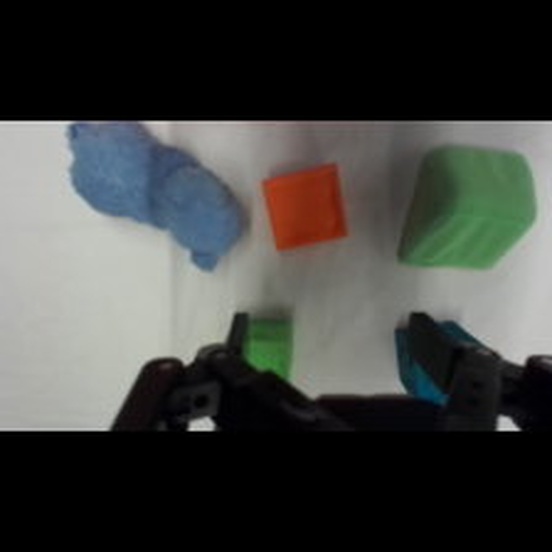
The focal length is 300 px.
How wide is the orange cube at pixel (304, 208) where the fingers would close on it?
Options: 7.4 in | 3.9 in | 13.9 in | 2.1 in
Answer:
2.1 in
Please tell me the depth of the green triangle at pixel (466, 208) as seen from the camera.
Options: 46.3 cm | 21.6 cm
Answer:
21.6 cm
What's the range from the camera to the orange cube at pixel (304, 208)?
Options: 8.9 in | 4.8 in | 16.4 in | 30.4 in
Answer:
8.9 in
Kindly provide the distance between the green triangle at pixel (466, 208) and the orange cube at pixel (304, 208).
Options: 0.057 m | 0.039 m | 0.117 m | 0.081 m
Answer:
0.117 m
